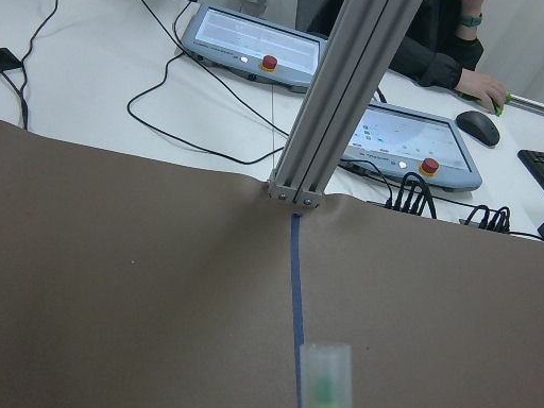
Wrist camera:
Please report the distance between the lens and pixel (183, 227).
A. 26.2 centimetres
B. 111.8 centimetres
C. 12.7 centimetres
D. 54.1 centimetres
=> D
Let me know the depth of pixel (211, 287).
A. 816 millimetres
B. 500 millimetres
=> B
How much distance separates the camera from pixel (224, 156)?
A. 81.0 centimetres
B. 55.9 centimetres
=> A
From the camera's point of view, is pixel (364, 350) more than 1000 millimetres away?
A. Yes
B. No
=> B
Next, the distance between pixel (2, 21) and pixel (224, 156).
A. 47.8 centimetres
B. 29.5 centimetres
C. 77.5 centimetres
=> A
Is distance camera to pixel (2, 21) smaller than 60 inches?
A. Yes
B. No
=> A
